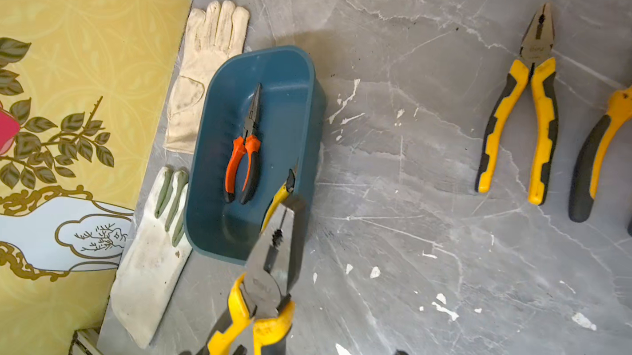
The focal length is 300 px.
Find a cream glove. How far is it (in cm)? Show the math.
Location: (216, 30)
Opposite edges: (186, 152), (223, 2)
Apparent size = √((223 − 186)² + (152 − 2)²) = 154 px
Actual size ≈ 24.9 cm
Depth = focal length × actual size ÷ apparent size = 300 × 24.9 ÷ 154 = 48.5 cm
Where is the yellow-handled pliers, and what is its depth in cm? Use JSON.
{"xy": [533, 67], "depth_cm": 27.4}
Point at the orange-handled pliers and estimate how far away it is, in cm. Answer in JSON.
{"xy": [246, 145], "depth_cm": 40.5}
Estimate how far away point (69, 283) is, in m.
0.536
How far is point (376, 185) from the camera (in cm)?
33.8
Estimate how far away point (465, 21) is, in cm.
32.3
